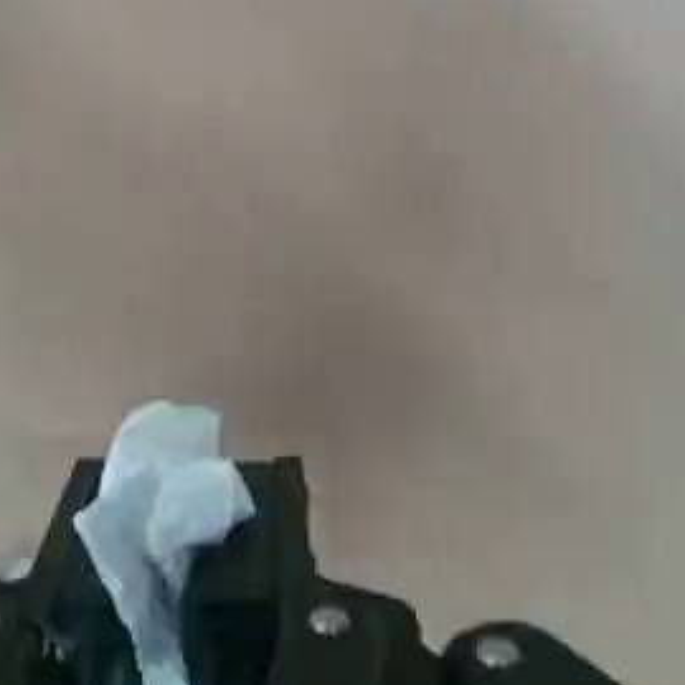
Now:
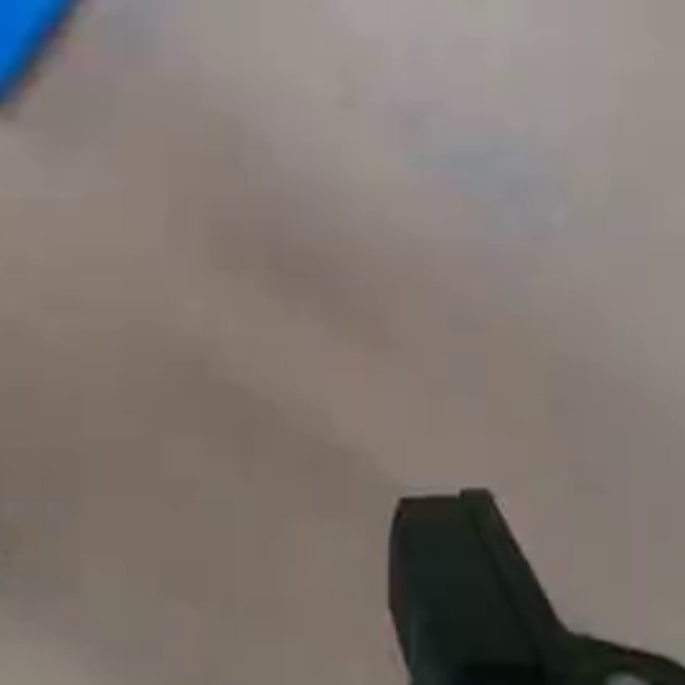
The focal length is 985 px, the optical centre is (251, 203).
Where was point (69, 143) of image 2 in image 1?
out of view
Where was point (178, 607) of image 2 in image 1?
out of view
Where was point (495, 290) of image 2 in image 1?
out of view
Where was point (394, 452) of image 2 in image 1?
[210, 57]
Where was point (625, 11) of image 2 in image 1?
out of view
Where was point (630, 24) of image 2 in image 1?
out of view
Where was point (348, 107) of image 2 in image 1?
out of view
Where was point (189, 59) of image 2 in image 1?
out of view
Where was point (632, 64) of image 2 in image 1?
out of view
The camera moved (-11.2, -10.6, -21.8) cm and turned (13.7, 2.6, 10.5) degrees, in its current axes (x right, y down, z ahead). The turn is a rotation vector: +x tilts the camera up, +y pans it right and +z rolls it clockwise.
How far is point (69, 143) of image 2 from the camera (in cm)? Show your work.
Same point in image 1: out of view, so can't triangulate
Depth by eye ≈ 55.6 cm
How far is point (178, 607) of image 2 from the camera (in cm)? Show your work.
Same point in image 1: out of view, so can't triangulate
Depth by eye ≈ 58.9 cm
